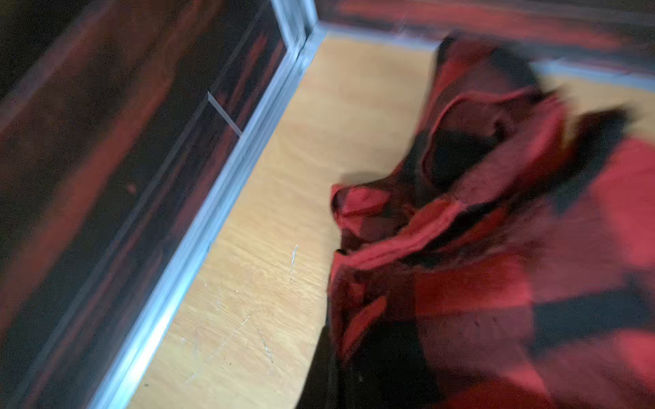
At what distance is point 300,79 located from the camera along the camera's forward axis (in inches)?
12.63

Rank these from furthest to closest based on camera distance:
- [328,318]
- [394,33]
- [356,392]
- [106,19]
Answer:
[394,33] > [106,19] > [328,318] > [356,392]

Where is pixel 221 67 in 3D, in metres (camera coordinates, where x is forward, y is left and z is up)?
(0.286, 0.139, 0.160)

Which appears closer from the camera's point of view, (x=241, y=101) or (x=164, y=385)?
(x=164, y=385)

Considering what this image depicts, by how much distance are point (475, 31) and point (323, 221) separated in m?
0.277

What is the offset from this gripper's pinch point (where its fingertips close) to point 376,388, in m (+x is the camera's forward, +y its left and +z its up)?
(-0.030, -0.013, 0.003)

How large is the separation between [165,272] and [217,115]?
0.653 ft

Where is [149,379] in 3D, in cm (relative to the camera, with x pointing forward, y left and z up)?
(23.0, 18.4, -16.4)

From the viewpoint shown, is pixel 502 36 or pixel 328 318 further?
pixel 502 36

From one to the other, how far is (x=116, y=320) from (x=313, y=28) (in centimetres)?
44.7

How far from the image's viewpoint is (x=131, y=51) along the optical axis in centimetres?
20.4

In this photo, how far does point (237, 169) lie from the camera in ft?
0.990

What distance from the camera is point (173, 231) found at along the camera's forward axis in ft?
0.967

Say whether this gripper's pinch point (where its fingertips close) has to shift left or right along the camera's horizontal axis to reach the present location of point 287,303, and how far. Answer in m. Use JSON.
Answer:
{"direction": "left", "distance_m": 0.044}

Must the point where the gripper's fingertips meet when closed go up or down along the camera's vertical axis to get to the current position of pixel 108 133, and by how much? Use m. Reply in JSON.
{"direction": "up", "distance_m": 0.112}

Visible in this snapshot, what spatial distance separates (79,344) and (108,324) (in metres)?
0.025

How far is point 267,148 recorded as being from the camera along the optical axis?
0.292 metres

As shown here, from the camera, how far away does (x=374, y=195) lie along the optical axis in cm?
20.4

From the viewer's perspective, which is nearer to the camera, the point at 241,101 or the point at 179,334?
the point at 179,334

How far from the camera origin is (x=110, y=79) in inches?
7.77

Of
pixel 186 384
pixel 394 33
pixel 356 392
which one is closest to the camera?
pixel 356 392

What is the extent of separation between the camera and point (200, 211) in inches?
12.21

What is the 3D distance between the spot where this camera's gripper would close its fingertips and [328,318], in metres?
0.013

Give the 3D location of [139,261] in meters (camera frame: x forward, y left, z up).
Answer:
(0.270, 0.228, -0.062)

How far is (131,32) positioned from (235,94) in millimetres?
123

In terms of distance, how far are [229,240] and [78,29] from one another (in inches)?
7.84

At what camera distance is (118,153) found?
0.717 ft
